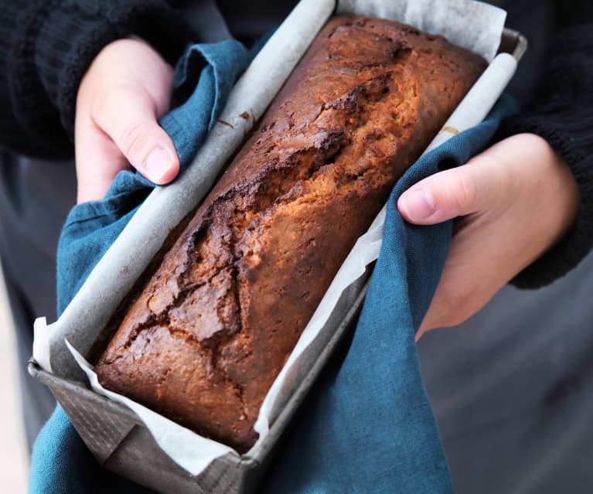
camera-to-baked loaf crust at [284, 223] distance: 42.4 cm
